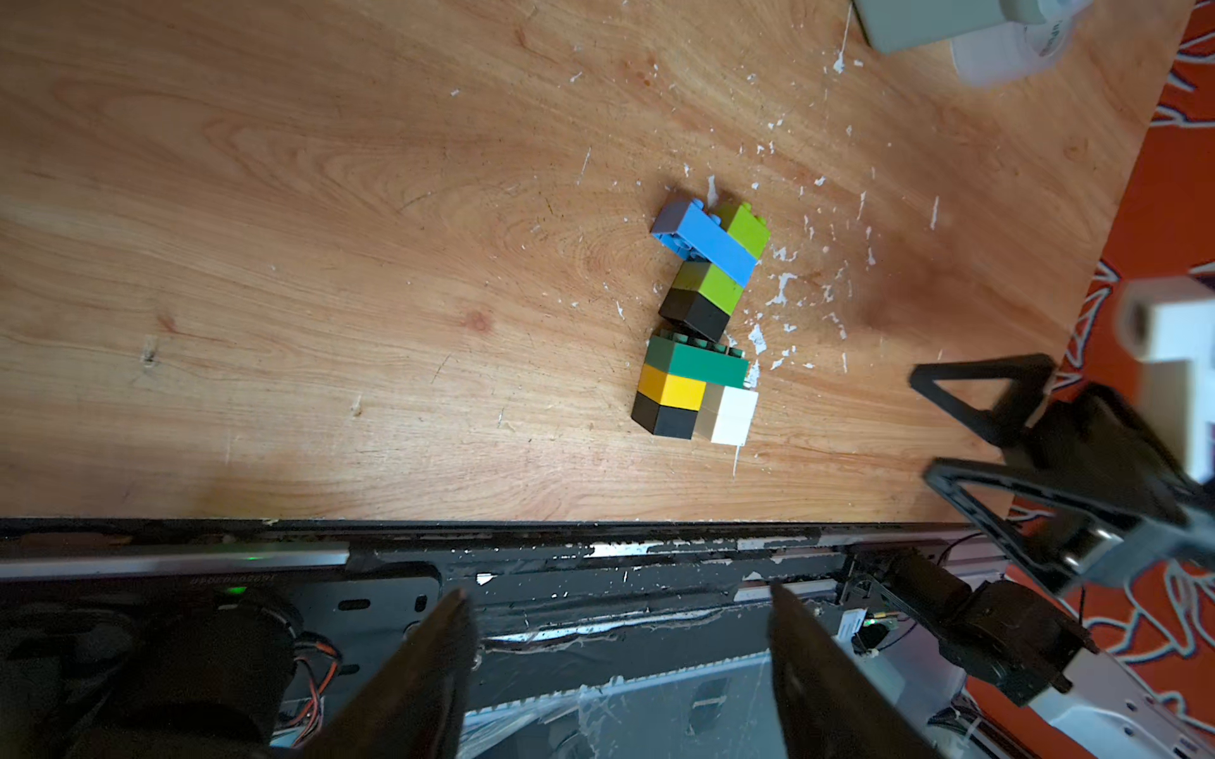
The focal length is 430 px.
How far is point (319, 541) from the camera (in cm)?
23.7
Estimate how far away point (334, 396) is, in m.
0.220
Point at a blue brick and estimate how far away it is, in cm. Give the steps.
Location: (685, 228)
Opposite edges: (664, 208), (751, 275)
Span in the image = √((751 − 664)² + (275 − 208)²) = 110 px
True span ≈ 7.0 cm
Distance = focal length × true span / span in the image = 430 × 7.0 / 110 = 27.4 cm
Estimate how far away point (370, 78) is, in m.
0.198
